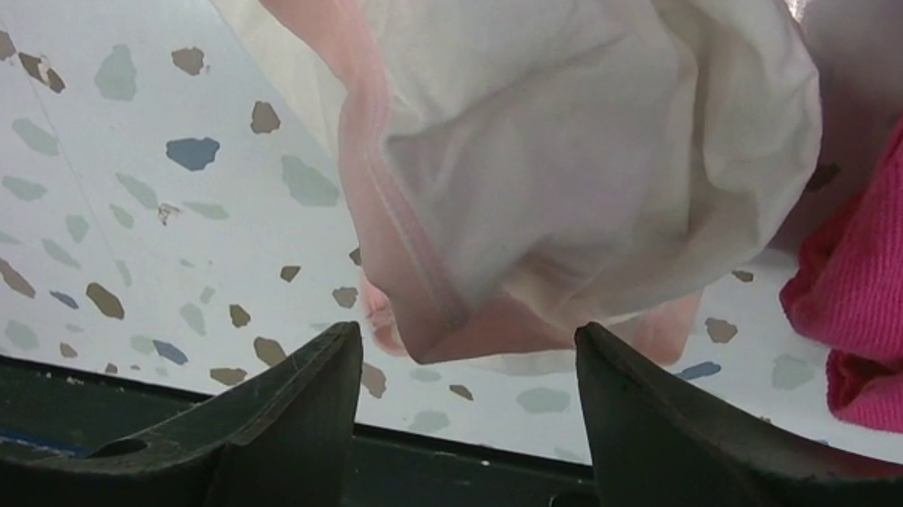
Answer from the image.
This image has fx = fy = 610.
**If the image centre were the origin and the x-axis pointed right, would the pink cloth at pixel [869, 294]'s x value be negative or positive?
[A] positive [B] negative**
A

**If the gripper is at the image centre, which way, right or left, must it move in the image to get away from the pink cloth at pixel [869, 294]?
[A] right [B] left**
B

